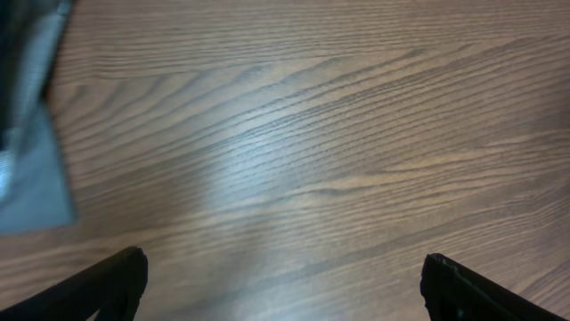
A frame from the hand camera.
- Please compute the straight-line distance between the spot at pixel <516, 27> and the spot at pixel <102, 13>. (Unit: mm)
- 459 mm.
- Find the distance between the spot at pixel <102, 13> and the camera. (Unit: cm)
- 23.7 cm.
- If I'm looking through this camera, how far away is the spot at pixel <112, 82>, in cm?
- 23.6 cm.
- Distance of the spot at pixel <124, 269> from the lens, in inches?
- 3.3 in.
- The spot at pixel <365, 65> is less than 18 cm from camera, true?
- No.
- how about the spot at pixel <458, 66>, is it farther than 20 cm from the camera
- Yes.
